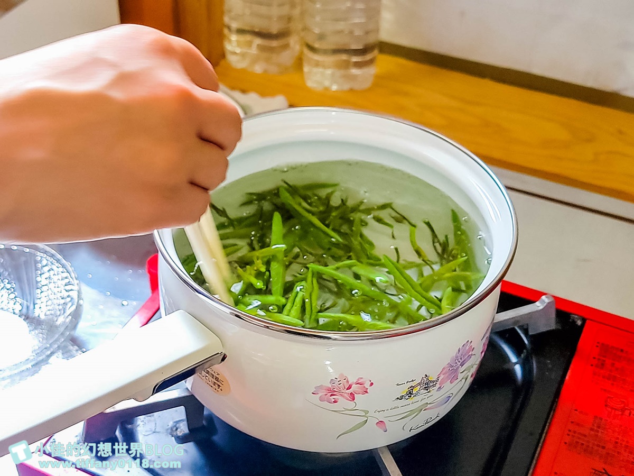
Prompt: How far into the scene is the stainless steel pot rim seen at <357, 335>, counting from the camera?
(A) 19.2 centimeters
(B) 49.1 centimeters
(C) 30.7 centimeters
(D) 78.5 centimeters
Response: B

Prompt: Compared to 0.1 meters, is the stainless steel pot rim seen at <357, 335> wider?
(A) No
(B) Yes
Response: B

